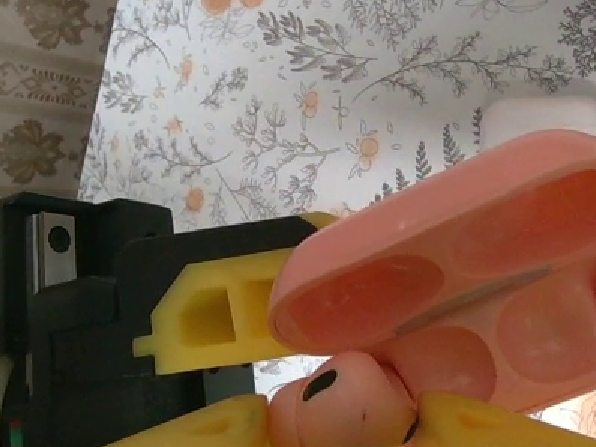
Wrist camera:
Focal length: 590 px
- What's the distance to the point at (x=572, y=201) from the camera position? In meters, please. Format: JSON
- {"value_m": 0.083}
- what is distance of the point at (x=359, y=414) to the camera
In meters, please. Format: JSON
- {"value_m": 0.081}
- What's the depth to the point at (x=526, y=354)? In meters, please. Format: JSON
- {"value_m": 0.097}
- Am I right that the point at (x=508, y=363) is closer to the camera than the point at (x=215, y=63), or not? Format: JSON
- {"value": true}
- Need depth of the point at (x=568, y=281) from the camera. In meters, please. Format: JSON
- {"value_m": 0.094}
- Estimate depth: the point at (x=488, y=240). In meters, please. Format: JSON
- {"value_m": 0.086}
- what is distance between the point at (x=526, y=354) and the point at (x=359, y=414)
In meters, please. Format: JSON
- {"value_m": 0.034}
